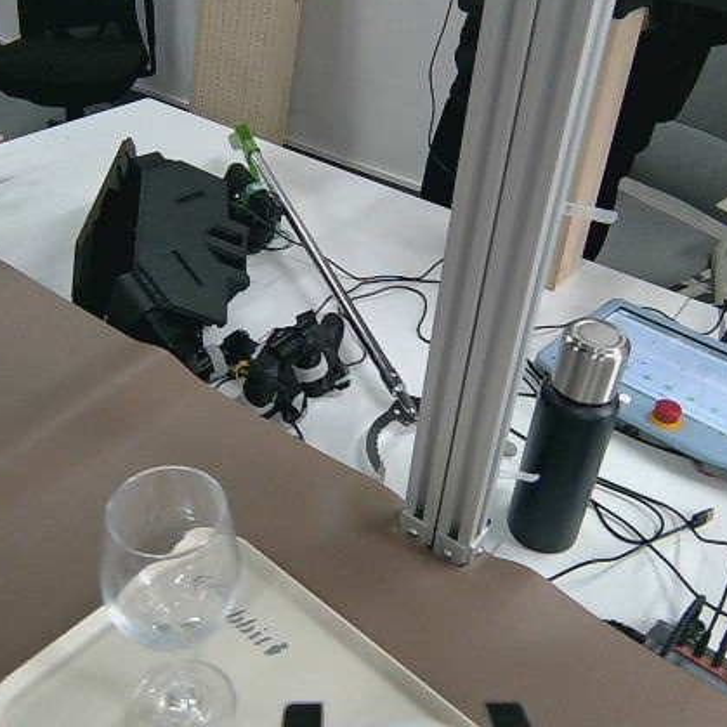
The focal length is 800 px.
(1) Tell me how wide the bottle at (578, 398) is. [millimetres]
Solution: 65
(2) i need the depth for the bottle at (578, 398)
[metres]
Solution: 0.696
